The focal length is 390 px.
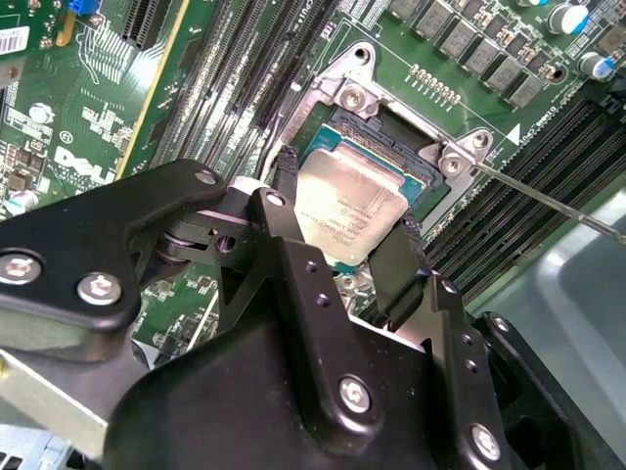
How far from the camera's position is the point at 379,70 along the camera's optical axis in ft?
0.446

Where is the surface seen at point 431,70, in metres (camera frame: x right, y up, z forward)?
(0.042, 0.057, 0.135)

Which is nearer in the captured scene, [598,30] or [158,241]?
[158,241]

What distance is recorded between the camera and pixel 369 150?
143mm

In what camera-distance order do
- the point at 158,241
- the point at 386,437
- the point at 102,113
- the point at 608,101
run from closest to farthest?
the point at 386,437 → the point at 158,241 → the point at 608,101 → the point at 102,113

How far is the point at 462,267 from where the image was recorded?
0.589 feet

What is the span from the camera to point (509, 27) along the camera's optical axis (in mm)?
127

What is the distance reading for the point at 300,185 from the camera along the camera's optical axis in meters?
0.140

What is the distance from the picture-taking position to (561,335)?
15.4 centimetres

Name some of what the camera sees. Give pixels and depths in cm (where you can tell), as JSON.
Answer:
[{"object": "thin wire locking lever", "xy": [553, 203]}, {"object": "cpu", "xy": [342, 219], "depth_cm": 14.6}]

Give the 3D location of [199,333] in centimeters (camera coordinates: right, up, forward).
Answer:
(-6.2, -5.5, 21.4)

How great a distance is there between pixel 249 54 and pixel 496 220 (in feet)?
0.388

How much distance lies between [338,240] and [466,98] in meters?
0.070

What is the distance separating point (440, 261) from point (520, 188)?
61 millimetres

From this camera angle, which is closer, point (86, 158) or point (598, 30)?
point (598, 30)

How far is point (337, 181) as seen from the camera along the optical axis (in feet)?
0.454

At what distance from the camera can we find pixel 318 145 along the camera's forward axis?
13.9 cm

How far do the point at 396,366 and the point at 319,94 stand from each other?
9.9cm
